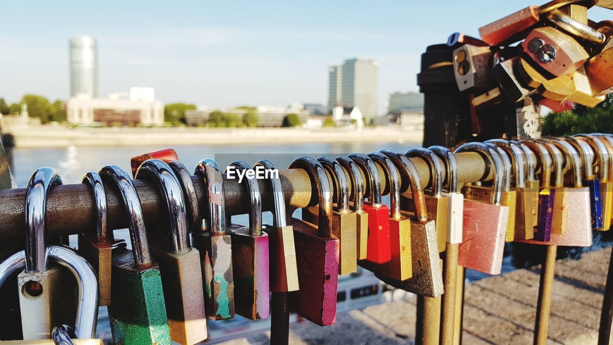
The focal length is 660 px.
The padlock near (176, 259) appears at a camera distance of 32.9 cm.
From the lens, the padlock shackle near (37, 216) is about 30.1 cm away.
The direct distance between the copper-colored padlock near (316, 253) and the padlock near (176, 259) works out to 8.5 cm.
Of the copper-colored padlock near (316, 253) and the spot at (451, 178), the more remote from the camera is the spot at (451, 178).
Looking through the camera, the spot at (350, 181) is about 40.4 cm away.
Of the spot at (608, 60) and the spot at (403, 256), the camera is farther from the spot at (608, 60).
Taking depth into account, the spot at (350, 181) and the padlock shackle near (37, 216) are 18.3 cm apart.
The spot at (608, 60) lies at a distance from the spot at (451, 178) of about 21.9 cm.
